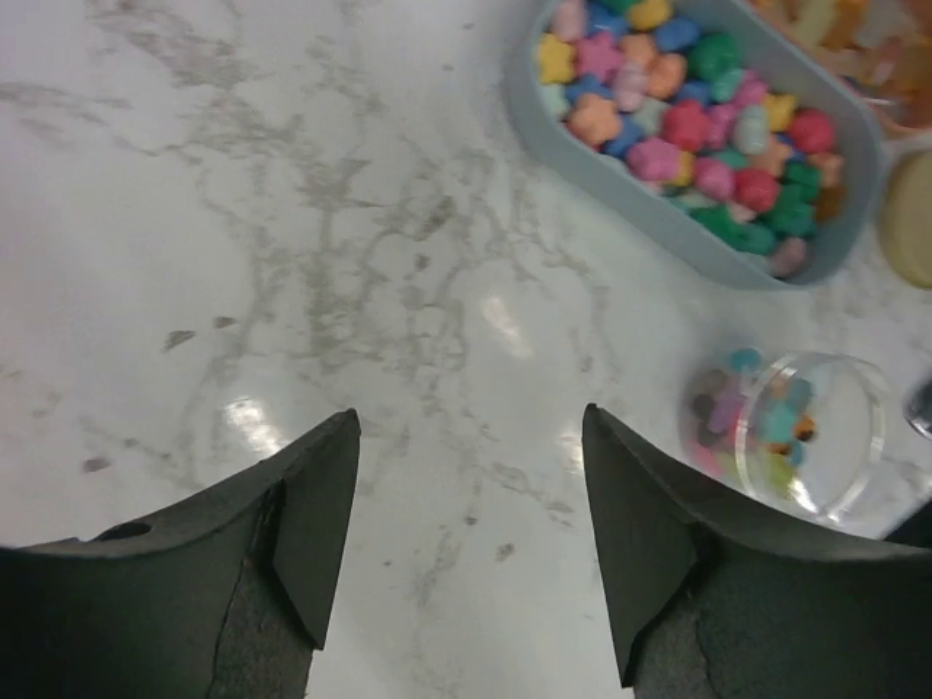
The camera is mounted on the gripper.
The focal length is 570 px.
For alignment with the grey tray at [781, 64], is a left correction of the hand required?
=> No.
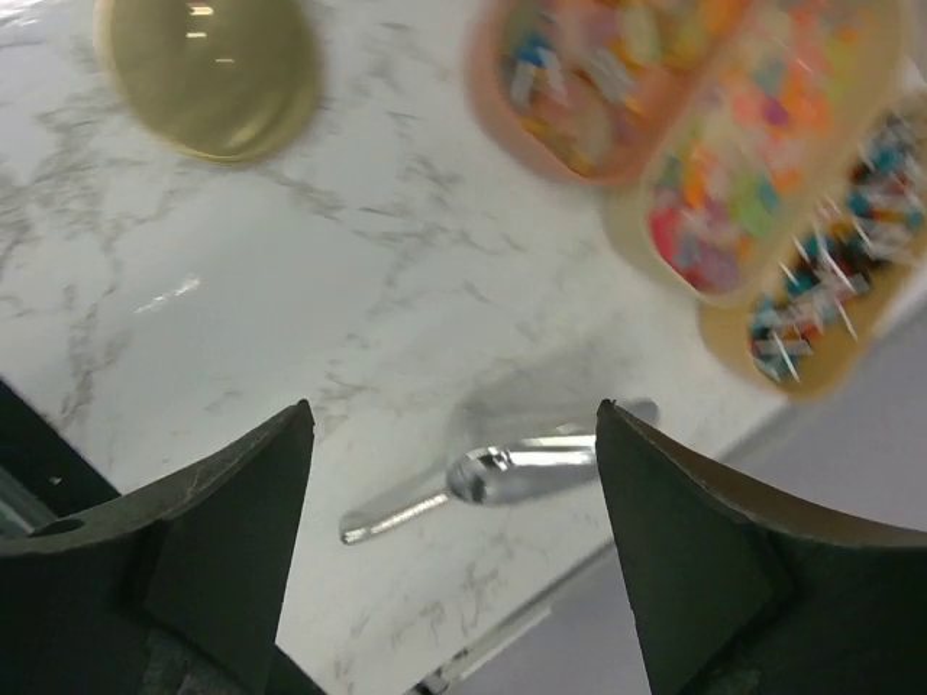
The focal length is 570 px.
For alignment with the round gold metal lid at [217, 76], is a left correction of the hand required?
=> Yes.
